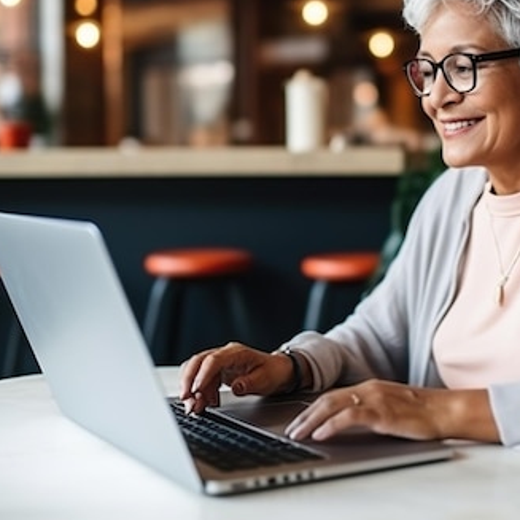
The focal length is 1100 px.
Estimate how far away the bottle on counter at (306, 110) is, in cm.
383.6
